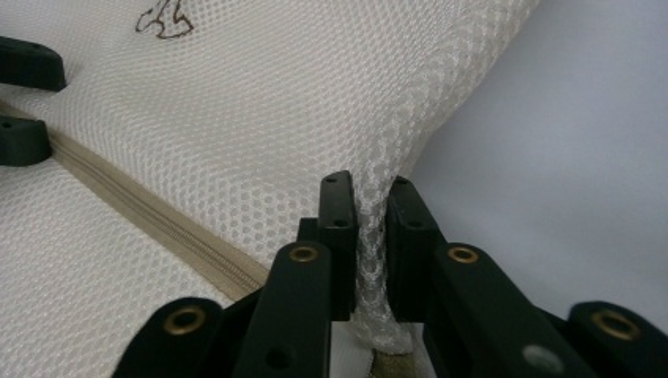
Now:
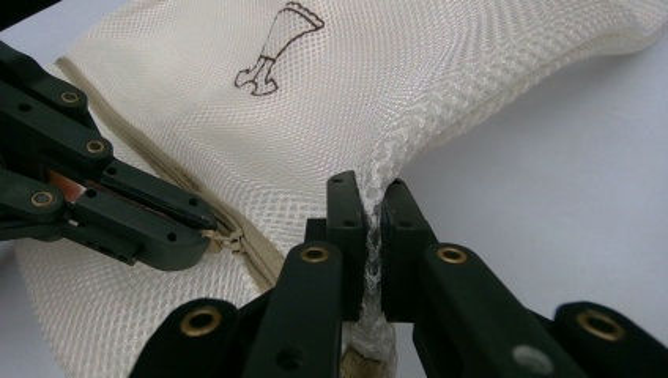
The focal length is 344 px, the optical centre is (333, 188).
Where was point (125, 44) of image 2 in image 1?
out of view
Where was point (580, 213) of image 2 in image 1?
[553, 127]
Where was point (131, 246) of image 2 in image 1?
moved
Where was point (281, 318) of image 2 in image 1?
on the gripper
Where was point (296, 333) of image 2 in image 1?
on the gripper
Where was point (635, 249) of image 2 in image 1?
[621, 161]
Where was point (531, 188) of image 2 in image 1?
[492, 105]
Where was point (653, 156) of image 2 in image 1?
[634, 43]
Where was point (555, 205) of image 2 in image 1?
[522, 122]
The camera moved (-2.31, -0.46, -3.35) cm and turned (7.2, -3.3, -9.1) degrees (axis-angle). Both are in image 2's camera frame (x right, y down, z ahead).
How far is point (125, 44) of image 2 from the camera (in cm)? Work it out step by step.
Same point in image 1: out of view, so can't triangulate
Estimated depth ≈ 27.9 cm
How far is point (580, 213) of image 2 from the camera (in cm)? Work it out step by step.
Same point in image 1: (553, 127)
Lens distortion: small
Without the rotation = (553, 127) rotated by (-7.2, 3.3, 9.1) degrees = (584, 207)
Parallax in y = 207 - 213 = -6 px, too small to triangulate
Estimated depth ≈ 15.3 cm
